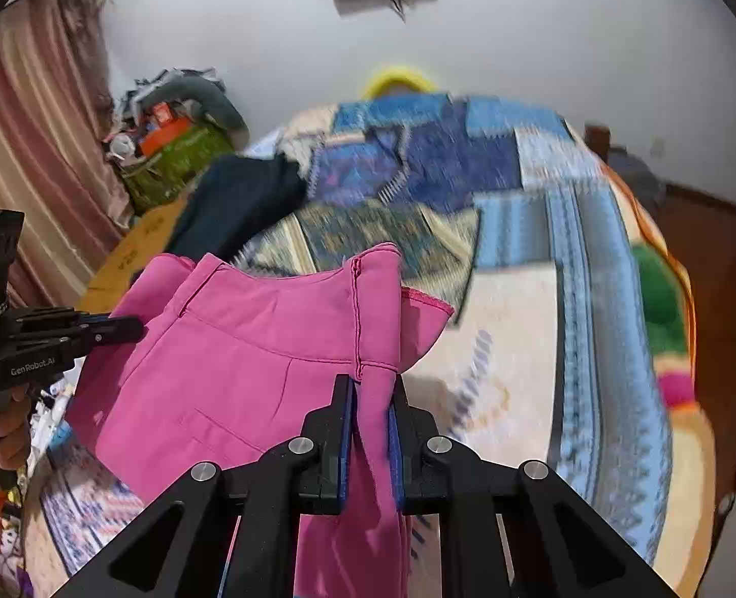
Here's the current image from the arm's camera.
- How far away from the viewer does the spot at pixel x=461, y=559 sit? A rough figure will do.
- It's 4 cm away.
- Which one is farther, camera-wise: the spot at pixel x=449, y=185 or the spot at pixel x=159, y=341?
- The spot at pixel x=449, y=185.
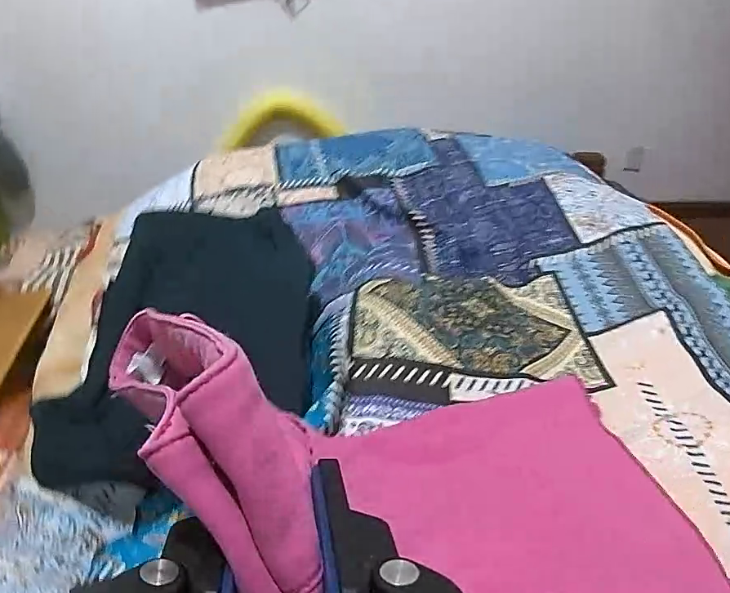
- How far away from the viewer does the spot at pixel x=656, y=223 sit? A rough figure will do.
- It's 56 cm away.
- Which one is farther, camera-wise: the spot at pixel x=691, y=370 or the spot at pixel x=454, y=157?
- The spot at pixel x=454, y=157.
